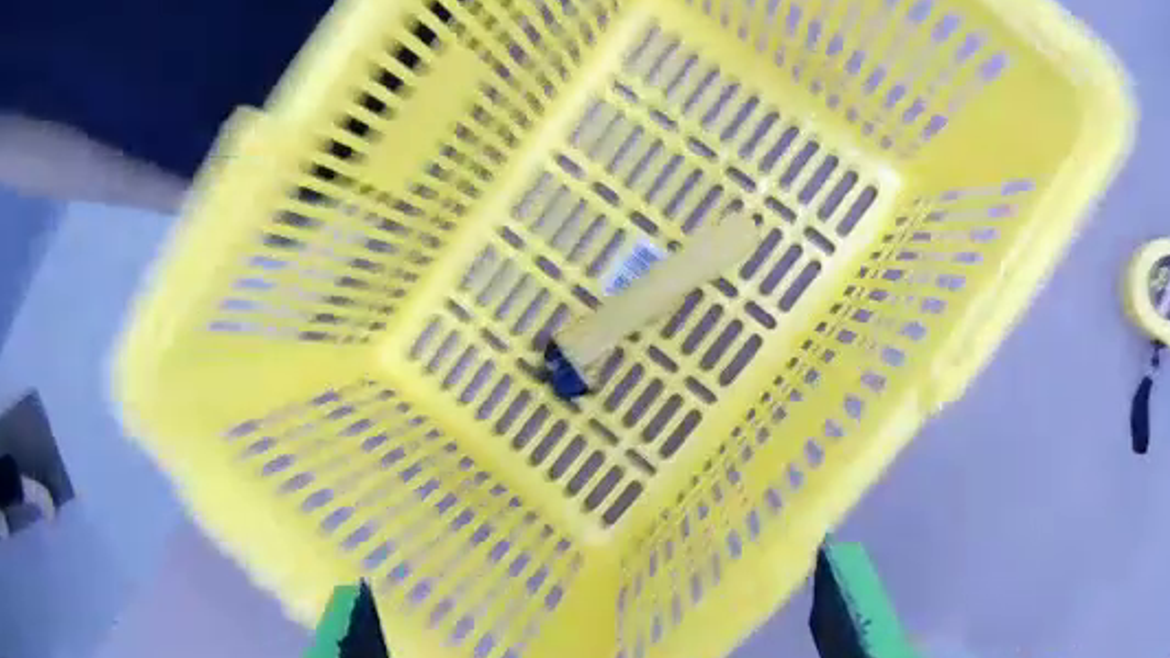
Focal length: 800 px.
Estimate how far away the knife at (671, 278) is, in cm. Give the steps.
Actual size ≈ 14.2 cm
Opposite edges: (551, 380), (747, 215)
Size in the image = √((747 − 551)² + (380 − 215)²) = 256 px
Distance = focal length × actual size ÷ size in the image = 800 × 14.2 ÷ 256 = 44.4 cm
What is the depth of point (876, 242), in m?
0.408
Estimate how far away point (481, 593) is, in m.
0.348
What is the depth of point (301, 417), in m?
0.377
